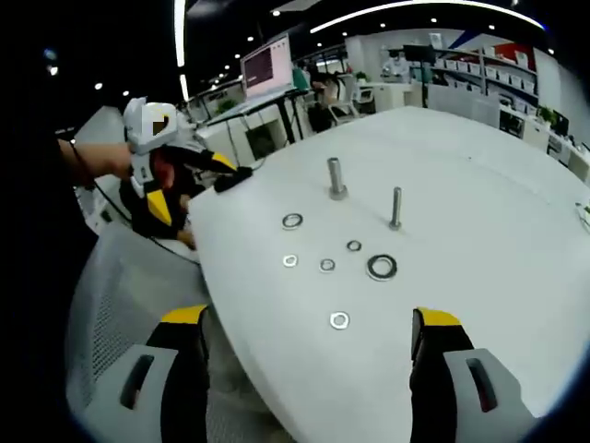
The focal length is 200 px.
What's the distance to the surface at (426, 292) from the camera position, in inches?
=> I'd say 7 inches.
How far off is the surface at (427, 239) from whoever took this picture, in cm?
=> Estimated at 21 centimeters.
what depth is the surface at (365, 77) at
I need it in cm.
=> That's 250 centimeters.
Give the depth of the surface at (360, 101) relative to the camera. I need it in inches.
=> 96 inches, roughly.
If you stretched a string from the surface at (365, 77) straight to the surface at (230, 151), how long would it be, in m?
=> 2.61 meters or so.
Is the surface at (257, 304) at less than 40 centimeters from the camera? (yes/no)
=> Yes.
